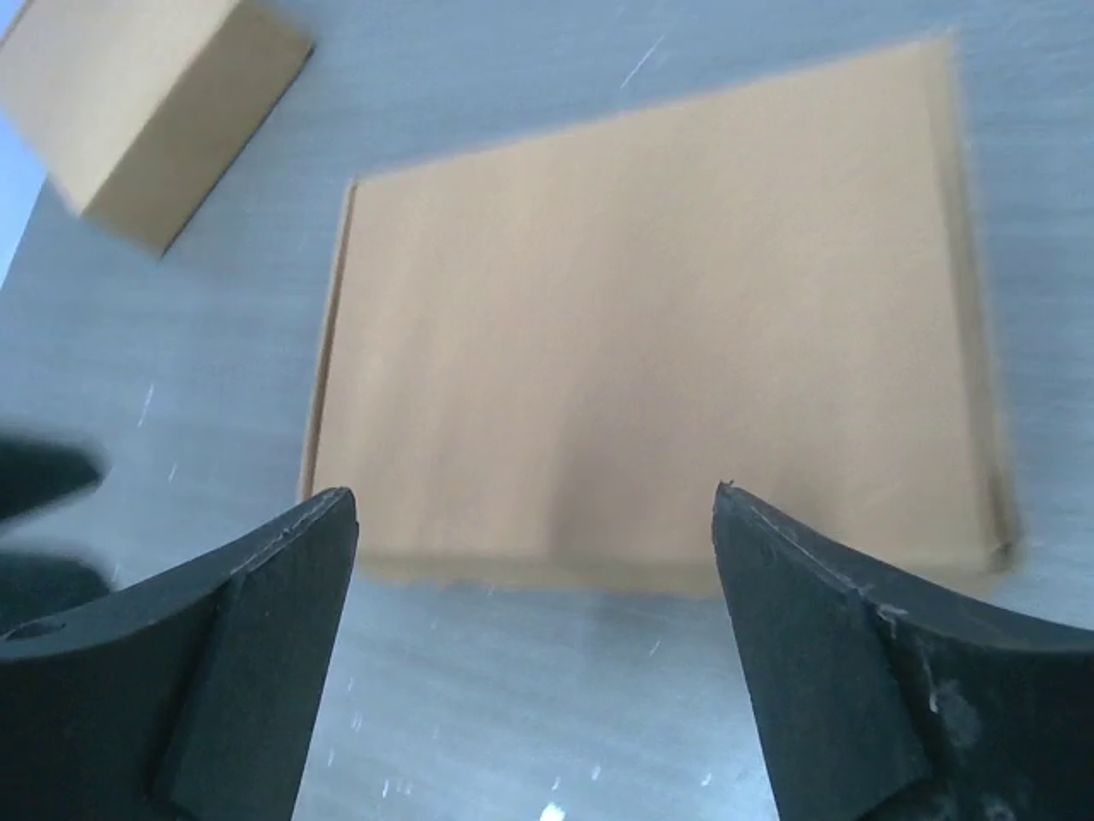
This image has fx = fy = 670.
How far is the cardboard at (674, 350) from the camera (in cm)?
25.3
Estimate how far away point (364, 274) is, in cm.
30.6
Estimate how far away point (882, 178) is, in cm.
22.1
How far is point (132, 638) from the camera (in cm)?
6.9
